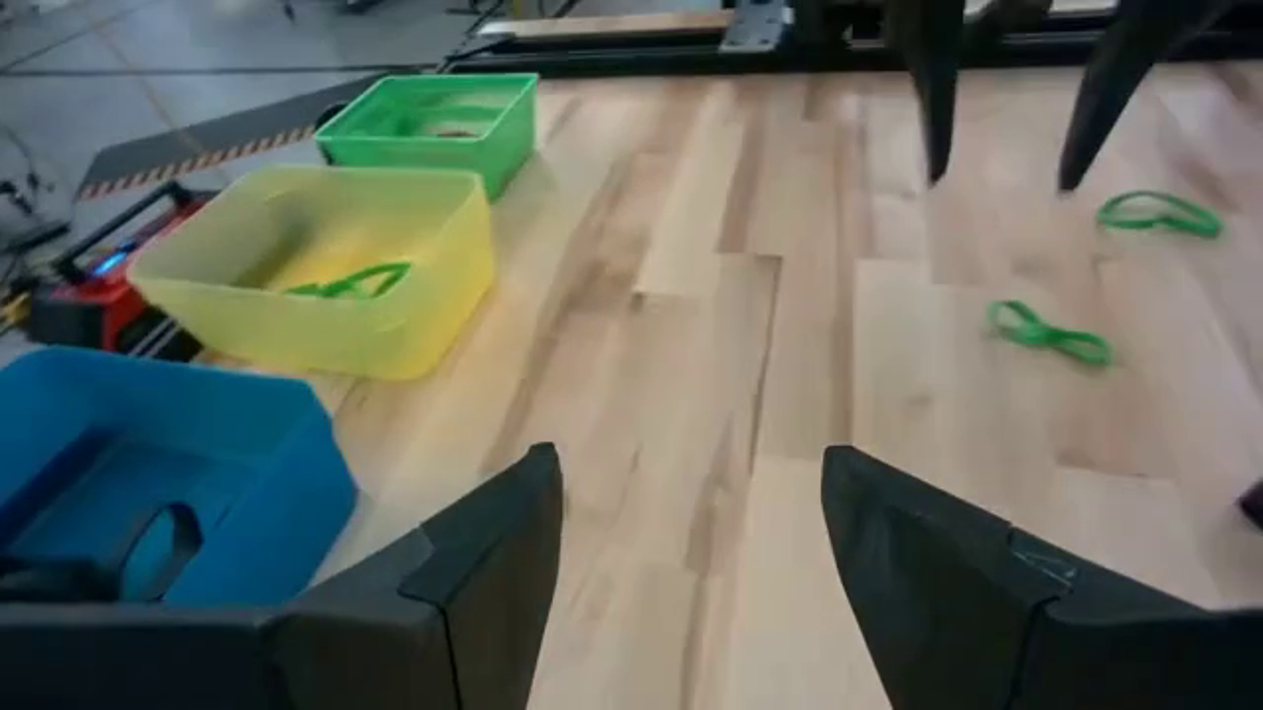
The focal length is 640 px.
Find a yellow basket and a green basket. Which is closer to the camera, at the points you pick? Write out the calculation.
Yellow basket: pixel (304, 225), depth ≈ 46.1 cm
Green basket: pixel (427, 121), depth ≈ 56.8 cm
Compare the depths: 46.1 < 56.8
Answer: yellow basket
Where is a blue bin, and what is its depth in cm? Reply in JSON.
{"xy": [133, 434], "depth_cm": 34.8}
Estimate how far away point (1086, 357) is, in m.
0.315
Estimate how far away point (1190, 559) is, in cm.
24.3
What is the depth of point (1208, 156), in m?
0.421
